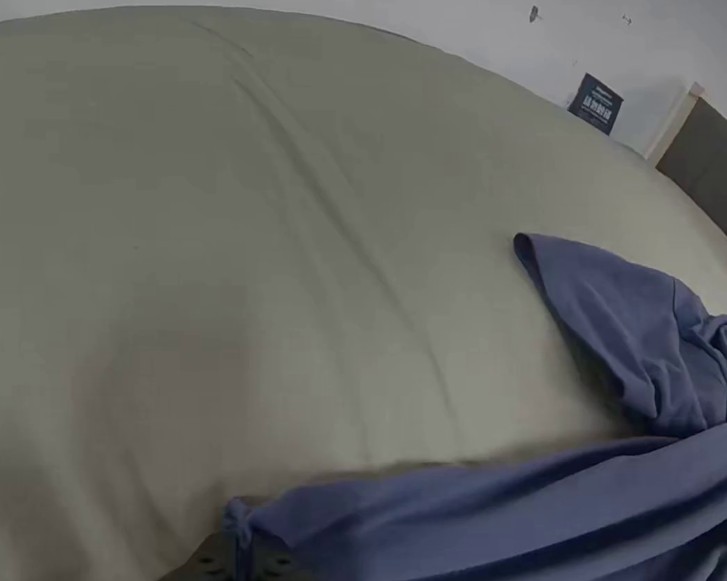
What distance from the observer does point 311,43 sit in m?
0.44

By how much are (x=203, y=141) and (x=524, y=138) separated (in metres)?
0.36

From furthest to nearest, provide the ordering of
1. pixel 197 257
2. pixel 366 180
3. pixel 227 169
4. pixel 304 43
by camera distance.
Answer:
pixel 304 43 > pixel 366 180 > pixel 227 169 > pixel 197 257

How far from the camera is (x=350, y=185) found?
0.673ft

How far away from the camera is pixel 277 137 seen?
0.21 meters

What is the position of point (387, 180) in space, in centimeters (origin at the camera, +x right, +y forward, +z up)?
(1.5, 22.2, 6.2)

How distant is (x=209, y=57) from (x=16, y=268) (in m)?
0.28

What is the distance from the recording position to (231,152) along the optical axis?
0.19 m

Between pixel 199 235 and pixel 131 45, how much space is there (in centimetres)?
32.5

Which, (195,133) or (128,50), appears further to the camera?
(128,50)

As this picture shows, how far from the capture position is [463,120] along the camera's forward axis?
0.36m

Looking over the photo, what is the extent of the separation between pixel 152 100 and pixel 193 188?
112 mm

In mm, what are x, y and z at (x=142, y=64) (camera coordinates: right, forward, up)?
(-164, 265, 203)

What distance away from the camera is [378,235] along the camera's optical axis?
19.3 cm

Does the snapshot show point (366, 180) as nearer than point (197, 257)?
No

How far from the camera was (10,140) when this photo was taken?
0.15 metres

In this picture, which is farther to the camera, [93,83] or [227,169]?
[93,83]

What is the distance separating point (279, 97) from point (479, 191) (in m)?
0.15

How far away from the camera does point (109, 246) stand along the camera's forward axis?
127 mm

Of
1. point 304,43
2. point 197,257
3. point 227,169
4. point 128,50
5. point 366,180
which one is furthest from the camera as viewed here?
point 304,43

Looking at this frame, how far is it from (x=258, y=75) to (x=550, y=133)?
42.2cm

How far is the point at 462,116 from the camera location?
37.2cm

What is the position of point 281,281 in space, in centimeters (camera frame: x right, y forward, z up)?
(-3.2, 15.5, 0.4)
